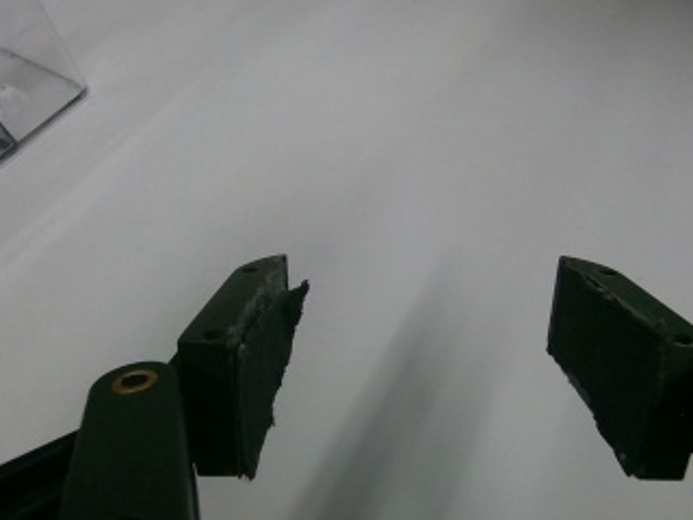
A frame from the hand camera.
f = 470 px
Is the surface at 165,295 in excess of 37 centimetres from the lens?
No.
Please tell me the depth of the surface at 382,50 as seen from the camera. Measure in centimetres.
Roughly 24.7 centimetres.
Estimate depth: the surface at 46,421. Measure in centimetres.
Roughly 15.3 centimetres.
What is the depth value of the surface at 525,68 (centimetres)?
Roughly 24.3 centimetres.
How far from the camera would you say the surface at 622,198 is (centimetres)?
Roughly 20.1 centimetres.
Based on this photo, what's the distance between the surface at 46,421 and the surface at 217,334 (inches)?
Roughly 4.7 inches.
